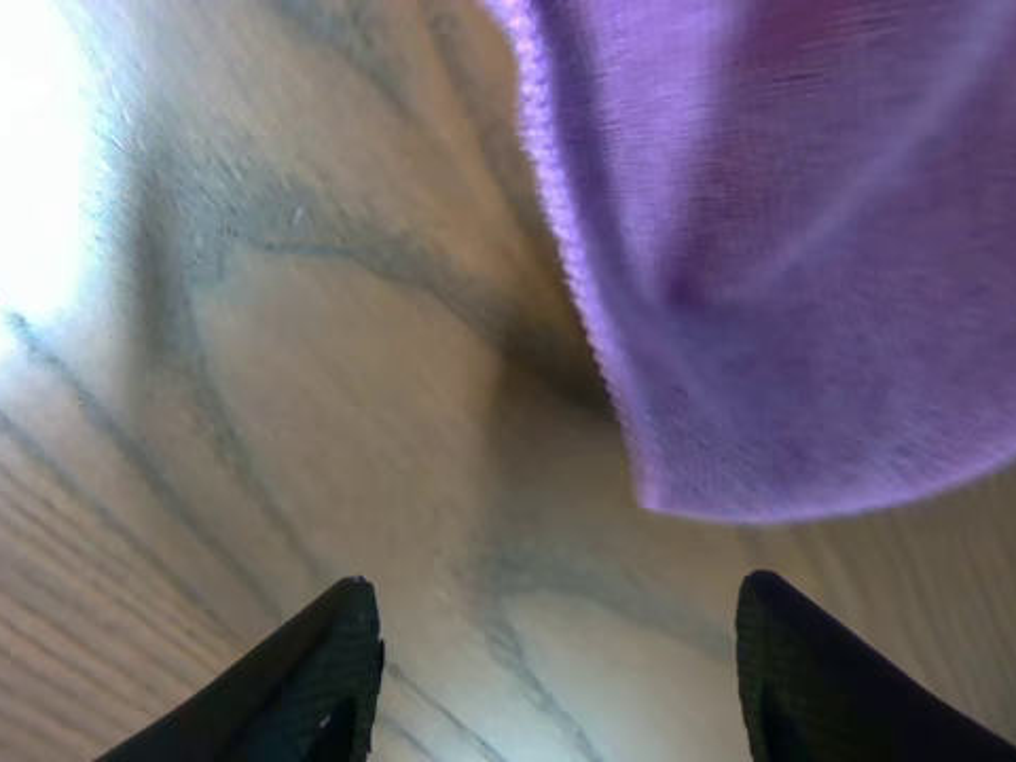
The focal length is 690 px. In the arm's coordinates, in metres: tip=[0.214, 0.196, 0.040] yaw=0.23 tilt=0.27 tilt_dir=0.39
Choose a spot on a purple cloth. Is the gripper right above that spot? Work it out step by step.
Purple cloth: pixel (887, 191)
Where the gripper would land: (480, 455)
Gap right in the picture ≈ 0.084 m
Gap up in the picture ≈ 0.051 m
Picture right, in the arm's axes = (cos(yaw), sin(yaw)) = (cos(0.23), sin(0.23)) = (0.974, 0.228)
Picture up, in the arm's axes = (-sin(yaw), cos(yaw)) = (-0.228, 0.974)
Move = gap right * picture right + gap up * picture up = 0.084 * (0.974, 0.228) + 0.051 * (-0.228, 0.974) = (0.070, 0.069) m
Target = tip + move = (0.214, 0.196) + (0.070, 0.069) = (0.284, 0.265) m
Length of the move = sqrt(0.070^2 + 0.069^2) = 0.098 m
Lined up (within 0.02 m)? 0.098 >= 0.02, so no
